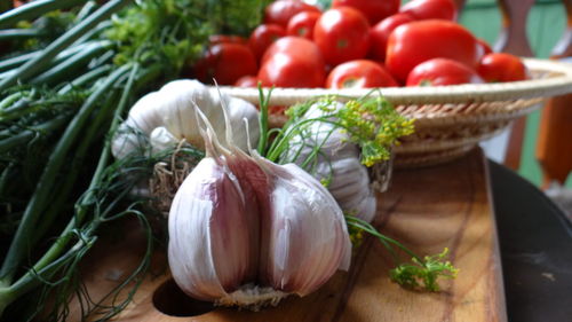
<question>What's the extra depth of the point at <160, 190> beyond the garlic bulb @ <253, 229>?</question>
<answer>About 3.1 centimeters.</answer>
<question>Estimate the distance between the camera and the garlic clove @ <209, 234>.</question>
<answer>Depth: 18.7 centimeters.</answer>
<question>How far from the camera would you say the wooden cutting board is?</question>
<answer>Roughly 22.5 centimeters from the viewpoint.</answer>
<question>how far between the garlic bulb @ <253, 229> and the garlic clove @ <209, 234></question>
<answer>That's roughly 1.6 centimeters.</answer>
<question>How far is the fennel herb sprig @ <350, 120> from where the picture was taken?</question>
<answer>Somewhere near 22.0 centimeters.</answer>
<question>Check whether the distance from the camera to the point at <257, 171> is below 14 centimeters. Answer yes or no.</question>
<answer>no</answer>
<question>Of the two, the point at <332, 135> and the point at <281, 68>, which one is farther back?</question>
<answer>It would be the point at <281, 68>.</answer>
